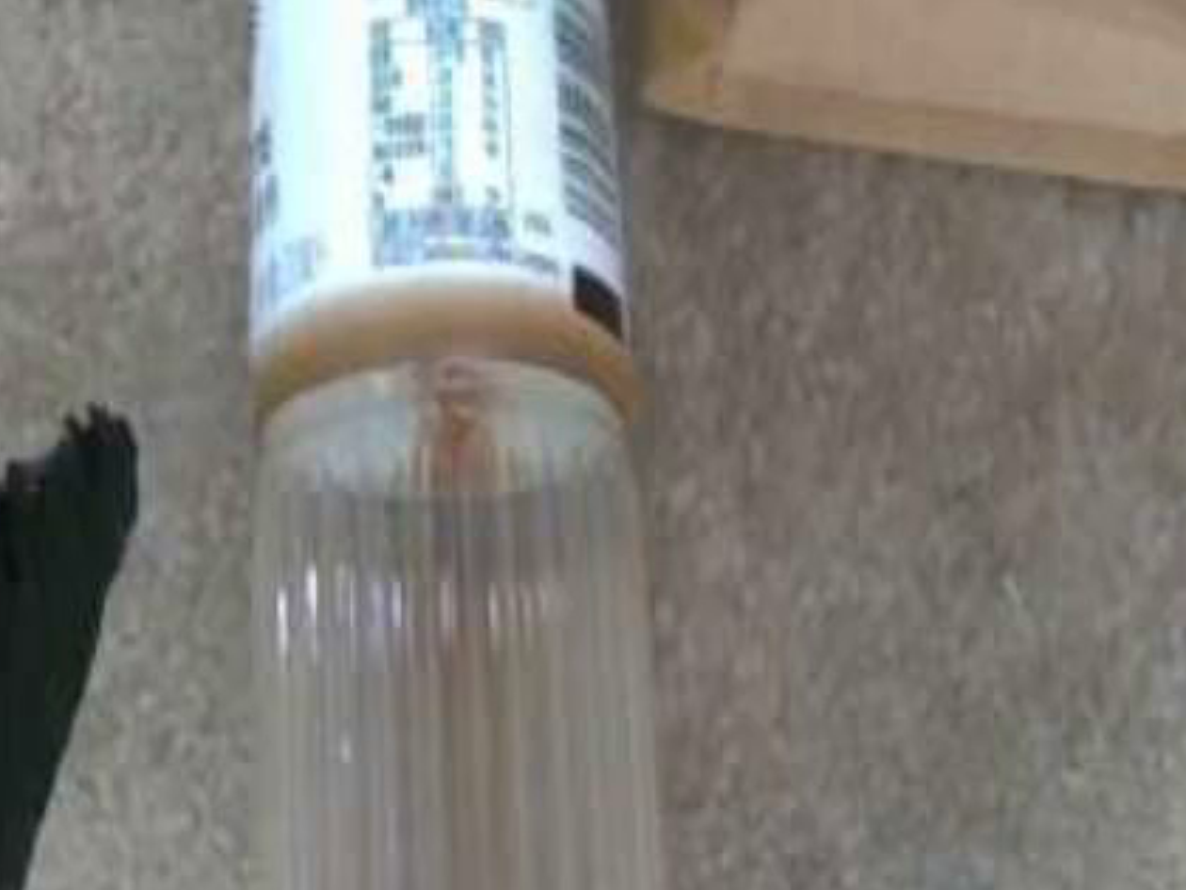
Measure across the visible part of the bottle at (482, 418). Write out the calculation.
Physical span ≈ 4.7 cm
Edge pixels: (262, 421), (629, 416)
Span in pixels = √((629 - 262)² + (421 - 416)²) = 367 px
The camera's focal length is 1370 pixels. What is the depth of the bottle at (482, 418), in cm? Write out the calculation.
Distance = focal length · physical span / span in pixels = 1370 · 4.7 / 367 = 17.5 cm
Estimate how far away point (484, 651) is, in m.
0.169
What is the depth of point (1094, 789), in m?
0.210
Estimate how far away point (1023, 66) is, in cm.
20.2
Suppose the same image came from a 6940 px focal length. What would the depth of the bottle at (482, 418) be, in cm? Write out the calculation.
Distance = focal length · physical span / span in pixels = 6940 · 4.7 / 367 = 88.9 cm
